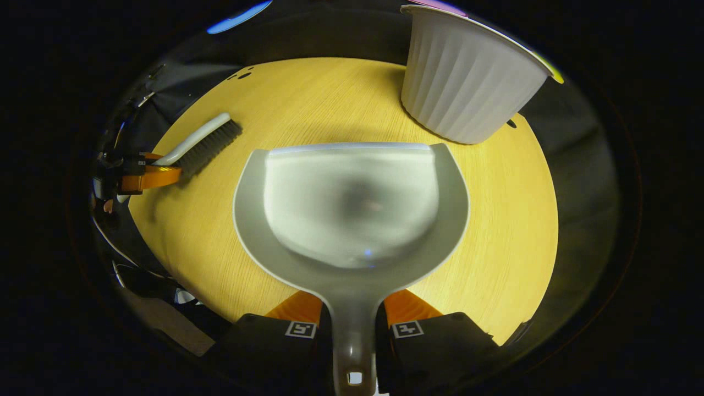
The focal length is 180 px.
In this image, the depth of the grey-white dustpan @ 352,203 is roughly seventeen centimetres.
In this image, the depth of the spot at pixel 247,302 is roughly fifteen centimetres.
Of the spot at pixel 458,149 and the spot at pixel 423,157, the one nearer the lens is the spot at pixel 423,157.
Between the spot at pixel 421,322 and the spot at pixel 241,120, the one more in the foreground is the spot at pixel 421,322.
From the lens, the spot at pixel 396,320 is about eight centimetres away.
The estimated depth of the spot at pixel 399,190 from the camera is seventeen centimetres.
